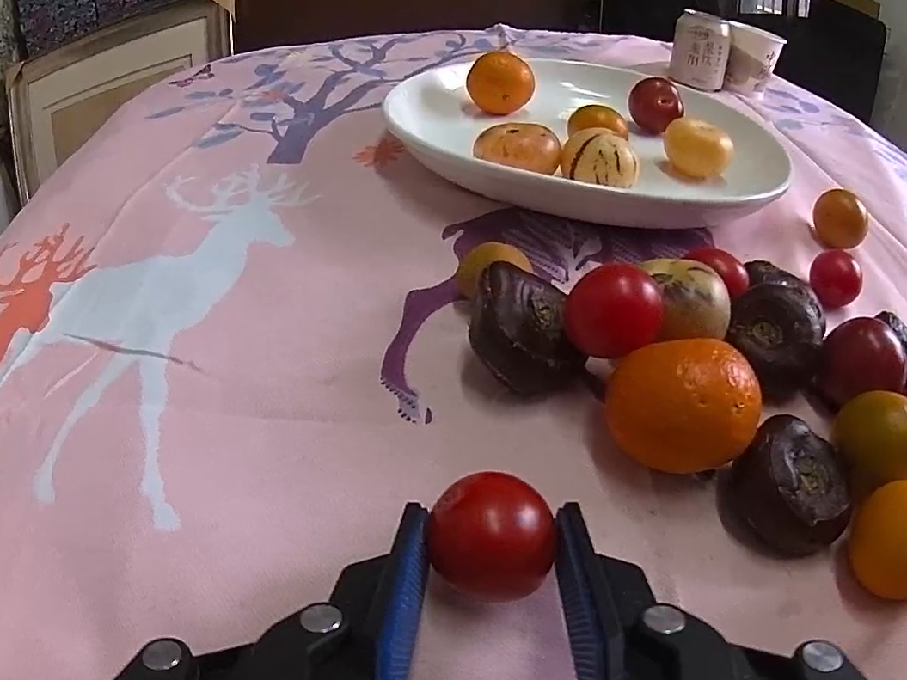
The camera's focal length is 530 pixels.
**Question:** Which is the smaller object in reality, the large orange at 681,407 or the glossy red tomato at 490,531?
**Answer:** glossy red tomato

**Question:** depth check: moving the white plate at 428,113 to the glossy red tomato at 490,531, does it go closer to the camera or farther from it?
**Answer:** closer

**Question:** Imagine the robot picked up the large orange at 681,407 and placed it at the paper cup. Would it have moved the object closer to the camera or farther from the camera?
**Answer:** farther

**Question:** Measured against the paper cup, does the white plate at 428,113 sit left or right in the frame?
**Answer:** left

**Question:** Which way sideways should the large orange at 681,407 move so that it sits halfway across the photo horizontally?
**Answer:** left

